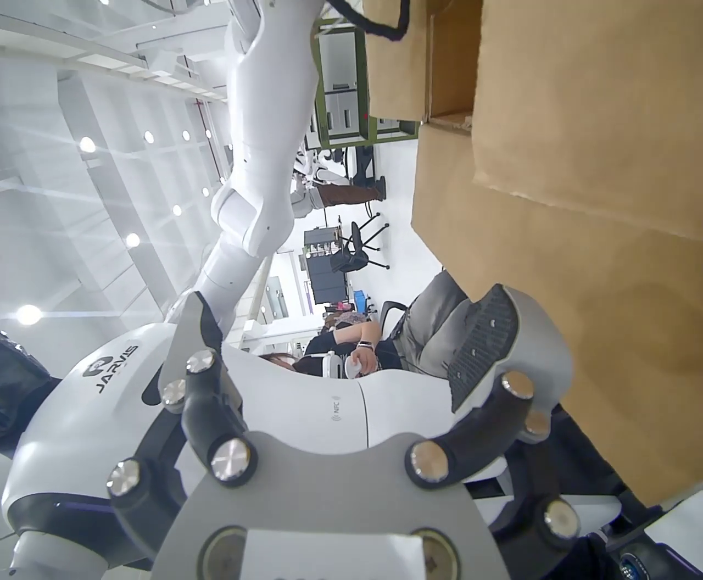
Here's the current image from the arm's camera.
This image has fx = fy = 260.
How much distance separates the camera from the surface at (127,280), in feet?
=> 14.6 ft
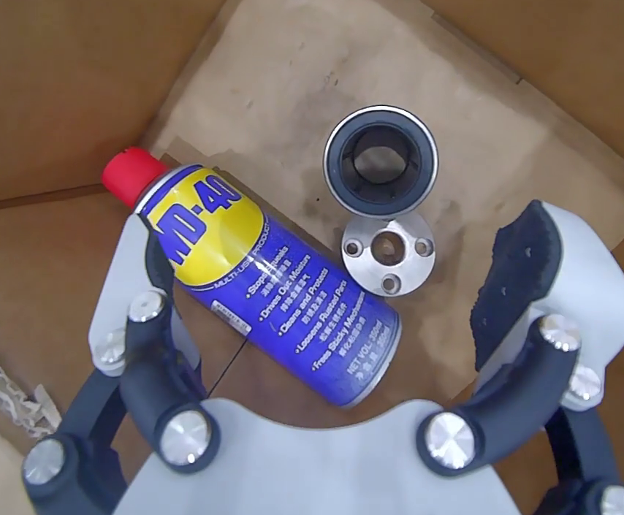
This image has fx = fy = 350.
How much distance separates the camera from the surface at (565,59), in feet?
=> 0.4 ft
